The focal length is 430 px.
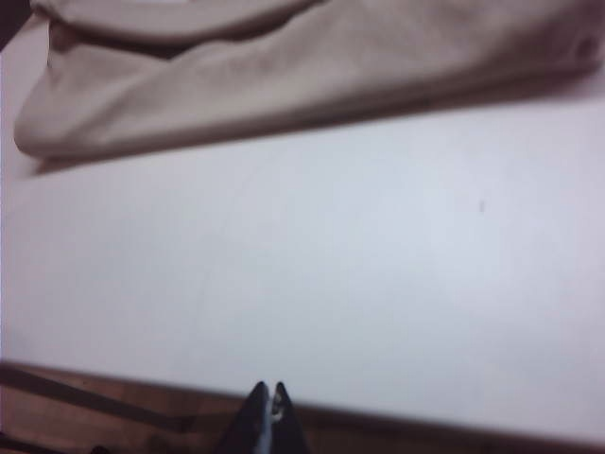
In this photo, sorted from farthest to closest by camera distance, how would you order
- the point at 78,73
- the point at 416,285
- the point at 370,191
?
the point at 78,73 > the point at 370,191 > the point at 416,285

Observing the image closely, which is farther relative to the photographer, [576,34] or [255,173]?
[255,173]

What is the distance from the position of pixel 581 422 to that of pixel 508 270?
0.062 m

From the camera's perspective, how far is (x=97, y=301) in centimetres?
29.6

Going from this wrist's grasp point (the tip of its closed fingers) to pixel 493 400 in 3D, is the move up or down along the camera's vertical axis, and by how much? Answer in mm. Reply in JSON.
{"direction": "down", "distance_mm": 27}

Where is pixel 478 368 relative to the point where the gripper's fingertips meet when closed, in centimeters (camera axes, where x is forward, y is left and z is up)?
(7.2, -7.5, -1.8)

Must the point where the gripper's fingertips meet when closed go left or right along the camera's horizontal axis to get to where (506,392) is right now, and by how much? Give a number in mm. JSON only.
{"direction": "right", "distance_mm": 82}

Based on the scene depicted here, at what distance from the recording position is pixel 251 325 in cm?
22.7

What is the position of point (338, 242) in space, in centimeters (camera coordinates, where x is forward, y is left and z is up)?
(23.1, -1.7, -0.9)

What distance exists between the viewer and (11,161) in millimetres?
510

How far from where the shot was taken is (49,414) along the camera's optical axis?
4.570 feet

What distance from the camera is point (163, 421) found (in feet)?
3.877

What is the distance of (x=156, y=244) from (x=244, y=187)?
7.4 cm

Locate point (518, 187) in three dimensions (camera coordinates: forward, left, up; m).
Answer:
(0.201, -0.098, 0.018)

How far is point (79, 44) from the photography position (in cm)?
44.7

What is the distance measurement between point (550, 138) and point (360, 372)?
0.143 meters

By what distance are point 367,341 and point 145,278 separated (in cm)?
16.5

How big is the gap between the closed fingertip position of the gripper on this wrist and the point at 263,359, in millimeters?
121

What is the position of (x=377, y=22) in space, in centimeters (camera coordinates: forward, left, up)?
(27.0, -4.3, 12.7)

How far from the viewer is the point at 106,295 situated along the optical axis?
11.63 inches

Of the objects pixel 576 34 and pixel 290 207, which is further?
pixel 290 207

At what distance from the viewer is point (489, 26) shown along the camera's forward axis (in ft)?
0.732

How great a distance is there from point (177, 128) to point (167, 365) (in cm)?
19.4

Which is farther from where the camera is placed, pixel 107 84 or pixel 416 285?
pixel 107 84

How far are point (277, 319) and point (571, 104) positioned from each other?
181mm

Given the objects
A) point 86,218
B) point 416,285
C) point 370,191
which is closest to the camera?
point 416,285

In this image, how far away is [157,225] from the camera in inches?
12.32
